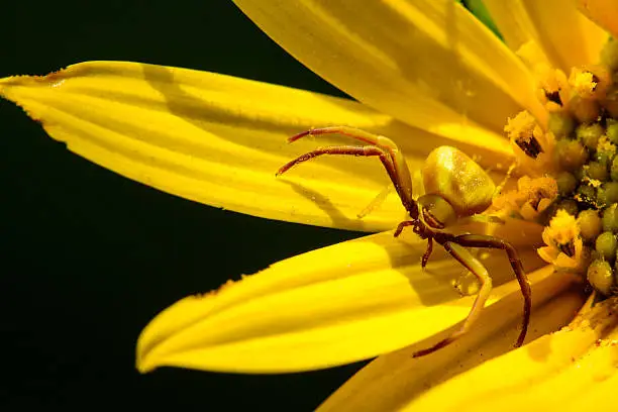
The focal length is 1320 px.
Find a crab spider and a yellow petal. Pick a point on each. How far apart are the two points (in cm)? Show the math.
Crab spider: at (436, 209), depth ≈ 8.7 cm
Yellow petal: at (322, 308), depth ≈ 8.1 cm
Difference in the image plane ≈ 1.0 cm
Depth difference = 8.7 − 8.1 = 0.6 cm
Total distance = √(difference in the image plane² + depth difference²) = √(1.0² + 0.6²) = 1.2 cm
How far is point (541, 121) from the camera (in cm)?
9.0
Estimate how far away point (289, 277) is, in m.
0.082
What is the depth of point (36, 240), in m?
0.097
